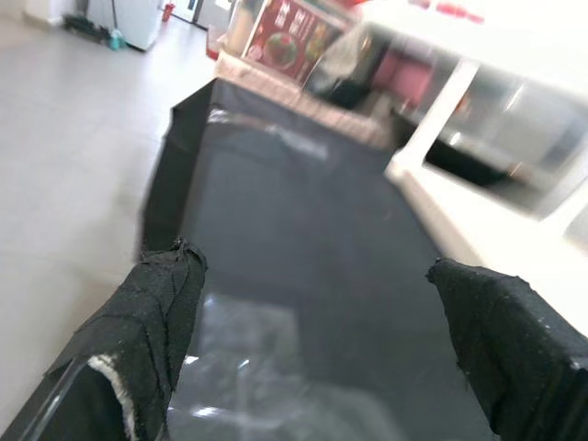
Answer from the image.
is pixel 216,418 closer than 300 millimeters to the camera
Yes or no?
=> yes
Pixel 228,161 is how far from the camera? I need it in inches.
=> The depth is 14.9 inches.
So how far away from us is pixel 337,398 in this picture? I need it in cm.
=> The depth is 19.7 centimeters.
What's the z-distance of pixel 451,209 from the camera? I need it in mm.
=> The depth is 499 millimeters.
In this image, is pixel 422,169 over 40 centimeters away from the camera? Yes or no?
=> yes
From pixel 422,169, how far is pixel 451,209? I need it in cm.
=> Looks like 13.7 centimeters.
